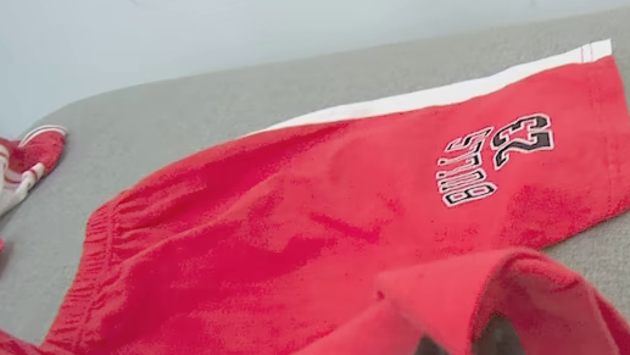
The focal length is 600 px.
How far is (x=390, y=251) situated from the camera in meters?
0.279

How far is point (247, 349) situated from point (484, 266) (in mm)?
211

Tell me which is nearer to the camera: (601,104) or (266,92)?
(601,104)

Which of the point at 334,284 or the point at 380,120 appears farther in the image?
the point at 380,120

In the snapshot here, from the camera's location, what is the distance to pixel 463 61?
389mm

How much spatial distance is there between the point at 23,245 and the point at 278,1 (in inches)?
13.55

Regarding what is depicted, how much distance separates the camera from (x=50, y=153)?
0.554 m

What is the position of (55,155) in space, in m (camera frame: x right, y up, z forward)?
(-0.200, 0.014, 0.555)

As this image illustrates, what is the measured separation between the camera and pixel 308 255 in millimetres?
305

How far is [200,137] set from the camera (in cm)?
46.7

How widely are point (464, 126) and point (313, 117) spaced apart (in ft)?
0.312

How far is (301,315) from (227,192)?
95mm

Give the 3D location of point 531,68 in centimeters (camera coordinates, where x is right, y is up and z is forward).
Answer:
(12.0, 6.3, 33.1)

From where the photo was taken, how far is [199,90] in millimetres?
543

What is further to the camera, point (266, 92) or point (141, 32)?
point (141, 32)

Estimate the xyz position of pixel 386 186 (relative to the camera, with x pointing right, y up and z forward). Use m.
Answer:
(0.035, -0.004, 0.302)

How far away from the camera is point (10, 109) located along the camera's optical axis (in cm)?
106.0

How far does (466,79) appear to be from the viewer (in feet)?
1.212

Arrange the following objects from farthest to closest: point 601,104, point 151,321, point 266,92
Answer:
point 266,92 → point 151,321 → point 601,104

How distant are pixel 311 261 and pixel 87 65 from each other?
68.0 centimetres

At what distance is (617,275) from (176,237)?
21.2 cm

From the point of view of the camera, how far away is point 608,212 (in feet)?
0.770

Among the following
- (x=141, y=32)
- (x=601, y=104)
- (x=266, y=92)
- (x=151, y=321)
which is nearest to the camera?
(x=601, y=104)
